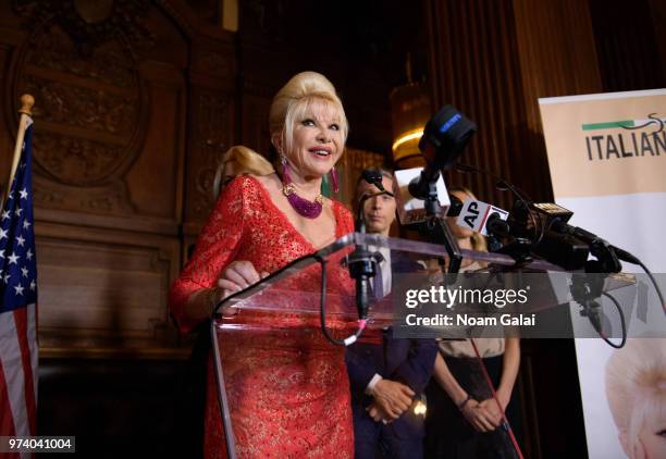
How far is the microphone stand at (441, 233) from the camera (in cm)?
87.8
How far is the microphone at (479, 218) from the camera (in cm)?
101.0
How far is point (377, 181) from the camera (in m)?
0.967
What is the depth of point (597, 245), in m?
0.992
